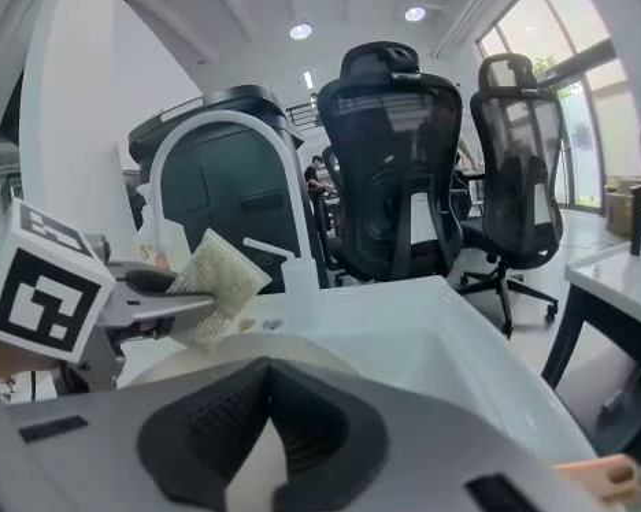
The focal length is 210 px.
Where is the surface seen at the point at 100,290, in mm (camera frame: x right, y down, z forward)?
(-119, 20, 73)

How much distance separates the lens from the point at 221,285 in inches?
7.83

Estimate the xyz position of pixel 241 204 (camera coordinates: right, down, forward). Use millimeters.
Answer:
(-209, -141, 521)

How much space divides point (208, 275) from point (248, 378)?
0.466ft

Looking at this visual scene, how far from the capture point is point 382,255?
706 millimetres

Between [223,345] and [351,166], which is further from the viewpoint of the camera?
[351,166]

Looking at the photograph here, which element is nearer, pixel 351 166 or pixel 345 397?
pixel 345 397

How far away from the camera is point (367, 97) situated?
1.754ft

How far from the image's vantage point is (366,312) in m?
0.35

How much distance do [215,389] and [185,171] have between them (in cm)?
60.6

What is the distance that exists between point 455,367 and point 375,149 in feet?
1.98

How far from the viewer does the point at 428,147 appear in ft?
2.05

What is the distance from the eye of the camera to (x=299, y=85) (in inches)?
173.49

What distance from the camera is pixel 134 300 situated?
0.12 m

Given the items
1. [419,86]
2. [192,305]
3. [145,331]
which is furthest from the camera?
[419,86]

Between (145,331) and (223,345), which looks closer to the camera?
(145,331)

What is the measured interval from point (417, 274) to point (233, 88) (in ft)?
2.53

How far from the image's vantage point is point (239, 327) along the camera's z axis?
358 millimetres

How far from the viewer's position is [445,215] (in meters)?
0.73

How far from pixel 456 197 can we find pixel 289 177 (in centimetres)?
97.0

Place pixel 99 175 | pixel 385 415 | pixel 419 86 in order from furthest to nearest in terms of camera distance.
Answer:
pixel 419 86, pixel 99 175, pixel 385 415

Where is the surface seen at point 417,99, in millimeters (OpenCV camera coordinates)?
(320, -479, 550)

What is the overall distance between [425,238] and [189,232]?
0.73 m
